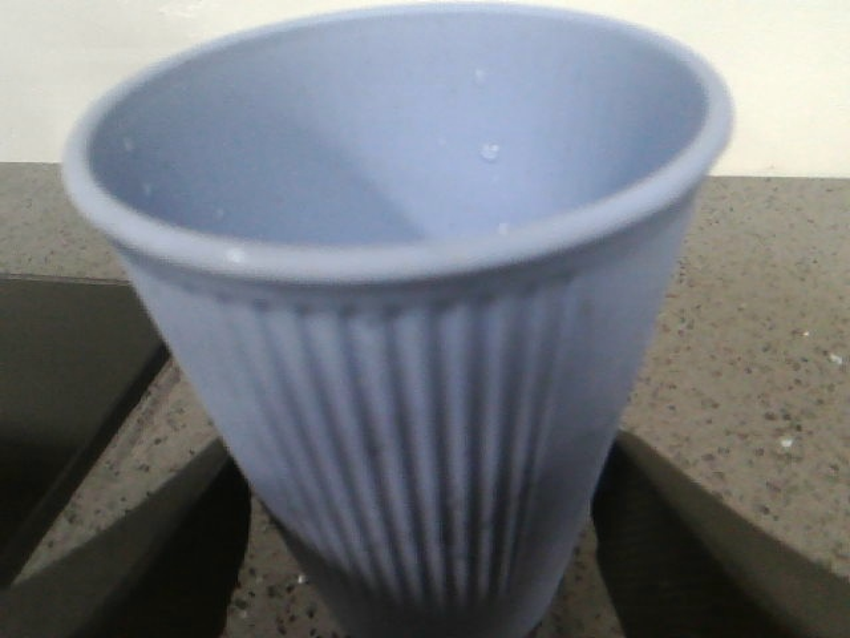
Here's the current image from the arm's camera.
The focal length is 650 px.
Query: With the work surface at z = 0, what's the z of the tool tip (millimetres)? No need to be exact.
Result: 39 mm
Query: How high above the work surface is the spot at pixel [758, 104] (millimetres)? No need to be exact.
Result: 31 mm
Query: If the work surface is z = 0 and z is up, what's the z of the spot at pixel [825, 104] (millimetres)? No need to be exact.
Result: 33 mm
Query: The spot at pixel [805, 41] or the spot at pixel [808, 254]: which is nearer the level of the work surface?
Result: The spot at pixel [808, 254]
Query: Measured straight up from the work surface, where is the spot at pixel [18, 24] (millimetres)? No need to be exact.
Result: 57 mm
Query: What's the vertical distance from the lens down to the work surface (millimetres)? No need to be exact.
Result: 136 mm
